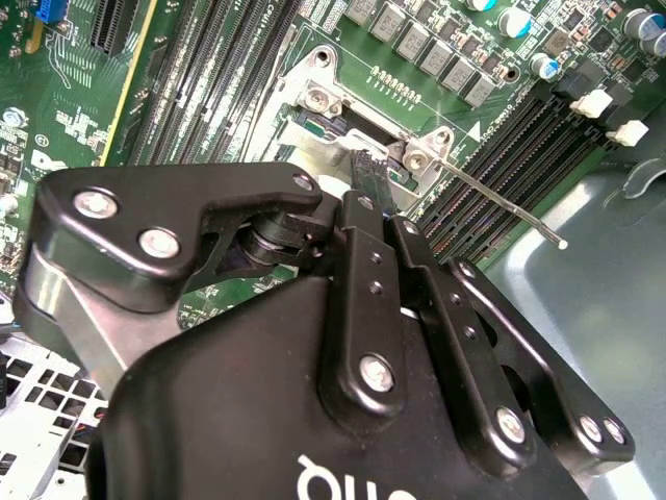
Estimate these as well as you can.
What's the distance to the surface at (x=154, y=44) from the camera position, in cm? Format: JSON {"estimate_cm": 12.9}
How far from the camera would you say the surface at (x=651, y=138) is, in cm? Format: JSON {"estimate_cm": 16.0}
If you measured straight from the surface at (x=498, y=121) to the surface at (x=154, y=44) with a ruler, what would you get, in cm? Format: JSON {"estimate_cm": 12.9}
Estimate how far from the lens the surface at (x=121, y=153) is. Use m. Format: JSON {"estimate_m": 0.154}
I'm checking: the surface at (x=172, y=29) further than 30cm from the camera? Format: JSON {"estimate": false}
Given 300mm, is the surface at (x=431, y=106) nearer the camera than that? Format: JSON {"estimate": true}
